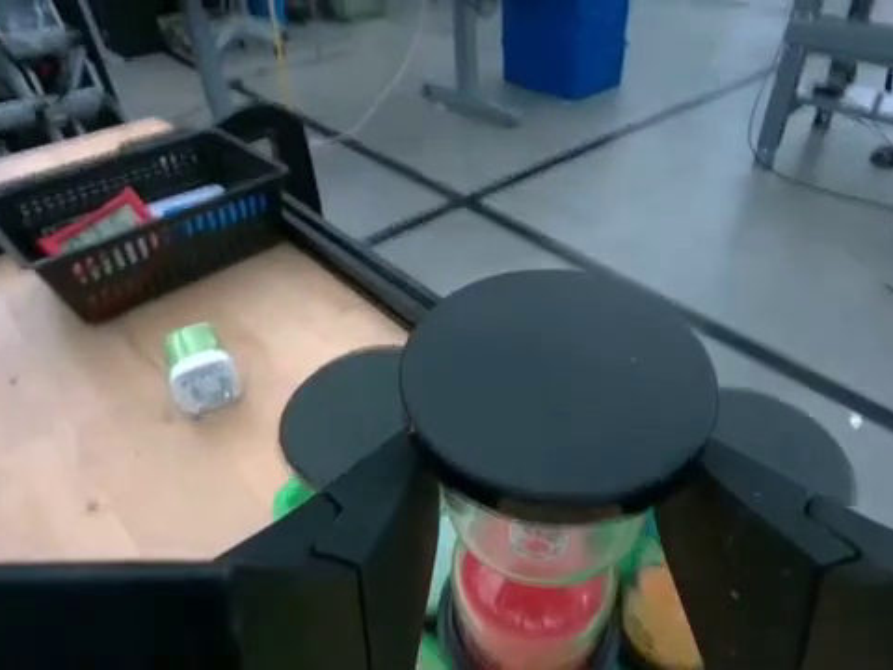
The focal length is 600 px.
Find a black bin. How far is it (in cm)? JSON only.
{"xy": [140, 263], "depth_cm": 34.6}
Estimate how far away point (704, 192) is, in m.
2.195
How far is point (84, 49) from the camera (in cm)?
166.9
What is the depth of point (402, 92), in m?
3.102
